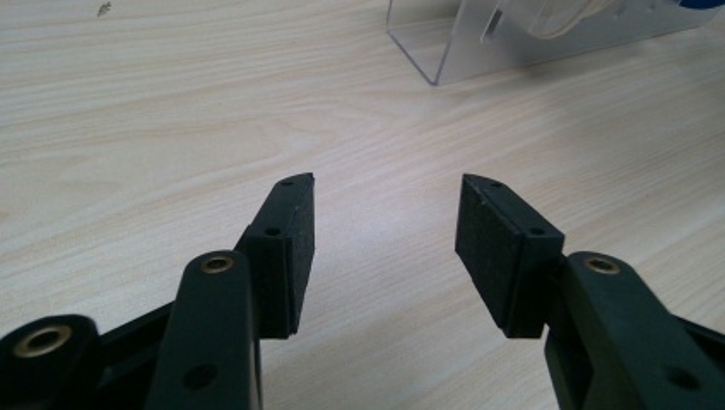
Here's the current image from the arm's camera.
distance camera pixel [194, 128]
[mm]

Approximately 187 millimetres

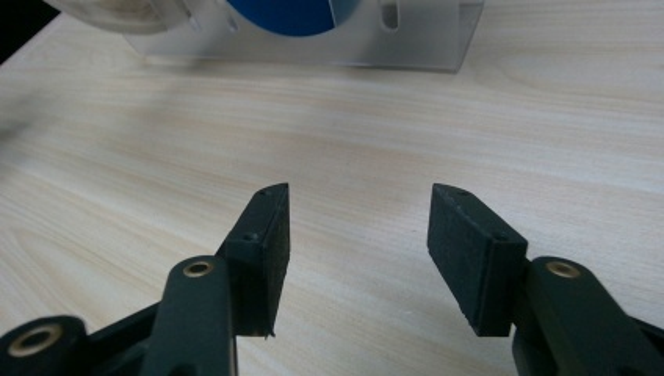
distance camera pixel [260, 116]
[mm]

Approximately 223 millimetres

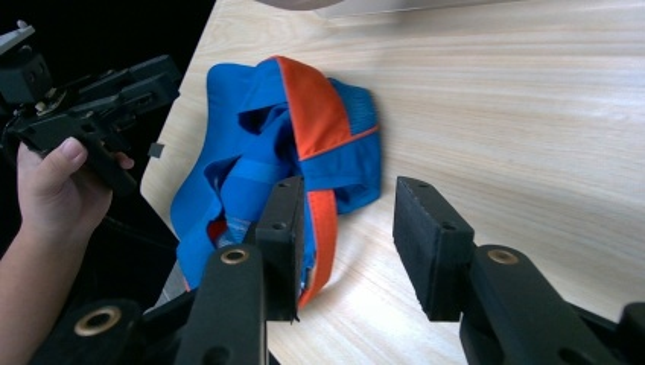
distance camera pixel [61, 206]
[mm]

Approximately 295 millimetres

